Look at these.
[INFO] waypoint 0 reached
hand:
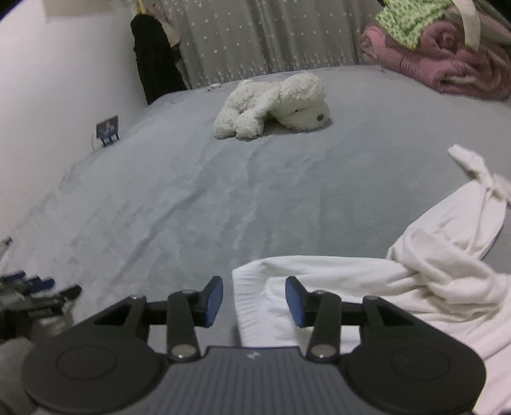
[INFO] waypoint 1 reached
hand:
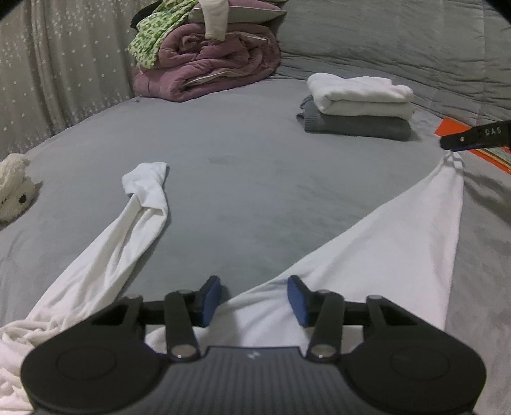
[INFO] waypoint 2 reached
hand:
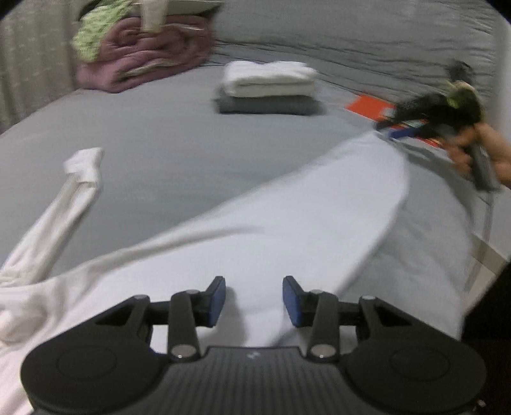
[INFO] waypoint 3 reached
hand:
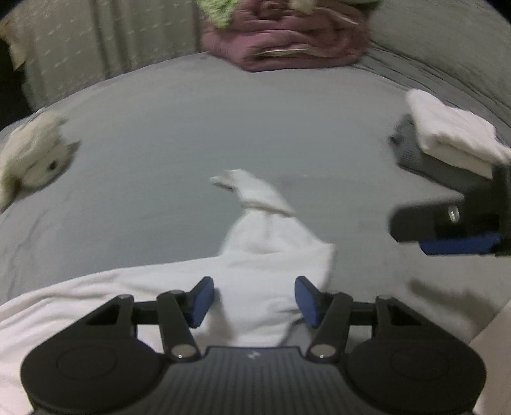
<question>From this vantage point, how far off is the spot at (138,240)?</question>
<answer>216 mm</answer>
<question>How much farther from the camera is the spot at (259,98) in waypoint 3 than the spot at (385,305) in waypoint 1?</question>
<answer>361 mm</answer>
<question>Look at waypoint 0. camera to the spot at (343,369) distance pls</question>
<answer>53 mm</answer>
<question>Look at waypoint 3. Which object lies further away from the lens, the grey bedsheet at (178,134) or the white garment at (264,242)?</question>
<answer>the grey bedsheet</answer>
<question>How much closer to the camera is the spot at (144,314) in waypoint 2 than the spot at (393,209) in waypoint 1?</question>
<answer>111 mm</answer>
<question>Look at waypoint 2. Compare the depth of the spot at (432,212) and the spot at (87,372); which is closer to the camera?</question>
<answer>the spot at (87,372)</answer>
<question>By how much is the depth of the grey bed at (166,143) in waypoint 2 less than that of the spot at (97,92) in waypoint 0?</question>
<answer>972 mm</answer>
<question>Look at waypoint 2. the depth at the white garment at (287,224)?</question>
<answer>216 mm</answer>
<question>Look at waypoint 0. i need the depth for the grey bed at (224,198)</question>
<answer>331 mm</answer>
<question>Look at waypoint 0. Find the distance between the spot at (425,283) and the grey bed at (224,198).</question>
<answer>267 mm</answer>
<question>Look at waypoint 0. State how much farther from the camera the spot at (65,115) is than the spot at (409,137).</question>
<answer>706 mm</answer>
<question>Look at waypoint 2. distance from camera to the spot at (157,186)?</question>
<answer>259 mm</answer>
